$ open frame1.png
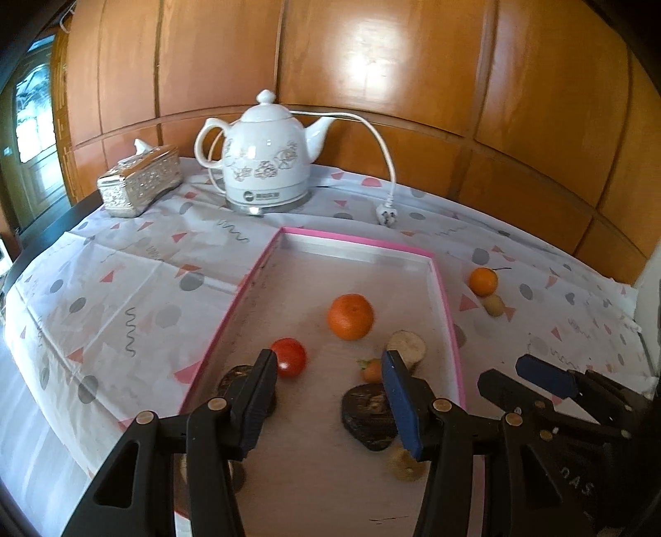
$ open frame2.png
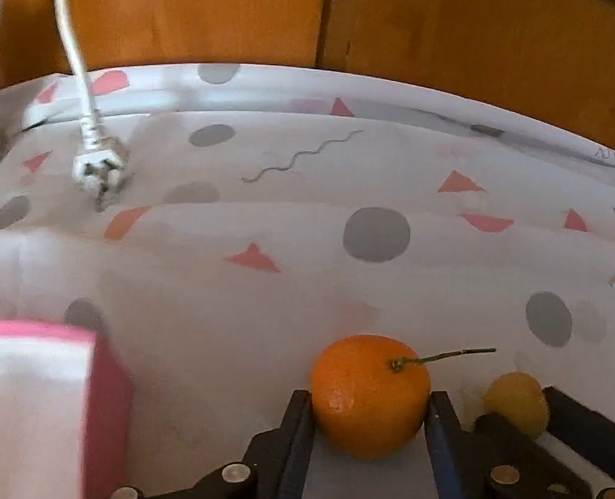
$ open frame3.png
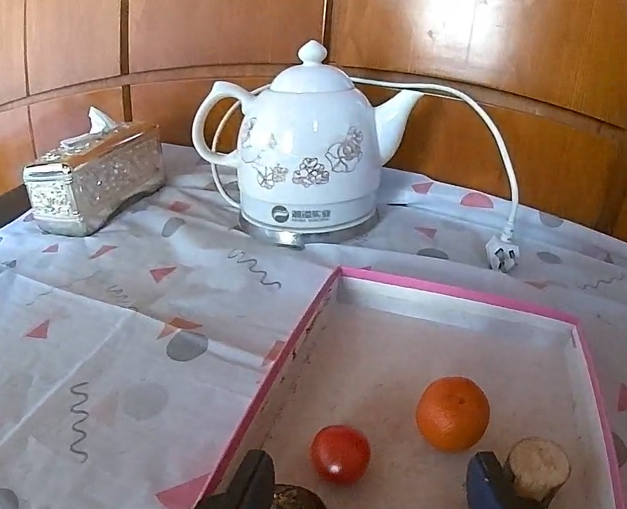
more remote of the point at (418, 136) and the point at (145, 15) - the point at (145, 15)
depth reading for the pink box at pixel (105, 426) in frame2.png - 0.10 m
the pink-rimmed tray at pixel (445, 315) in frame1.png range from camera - 0.21 m
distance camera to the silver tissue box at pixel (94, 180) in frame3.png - 0.45 m
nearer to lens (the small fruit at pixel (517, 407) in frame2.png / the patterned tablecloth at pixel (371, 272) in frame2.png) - the small fruit
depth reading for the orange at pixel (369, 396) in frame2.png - 0.10 m
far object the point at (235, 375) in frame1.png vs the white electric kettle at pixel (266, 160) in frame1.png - the white electric kettle at pixel (266, 160) in frame1.png
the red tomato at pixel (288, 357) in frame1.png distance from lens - 0.18 m
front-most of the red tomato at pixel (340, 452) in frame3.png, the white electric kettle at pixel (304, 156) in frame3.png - the red tomato
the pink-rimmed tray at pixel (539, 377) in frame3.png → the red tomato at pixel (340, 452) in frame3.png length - 0.16 m
